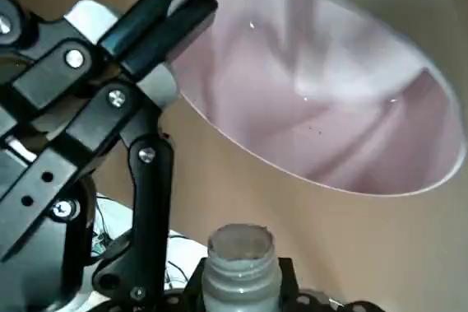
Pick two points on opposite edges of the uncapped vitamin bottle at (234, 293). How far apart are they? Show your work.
Real span: about 2.8 cm
Endpoints: (203, 293), (280, 293)
Span in the image = 280 - 203 = 77 px
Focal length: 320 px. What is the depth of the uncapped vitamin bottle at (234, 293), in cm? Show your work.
Depth = focal length * real span / span in the image = 320 * 2.8 / 77 = 11.6 cm
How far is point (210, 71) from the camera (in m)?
0.21
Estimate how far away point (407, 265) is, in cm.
43.9
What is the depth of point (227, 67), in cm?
21.6
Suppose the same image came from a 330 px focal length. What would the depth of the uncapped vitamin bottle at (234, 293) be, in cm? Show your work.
Depth = focal length * real span / span in the image = 330 * 2.8 / 77 = 12.0 cm
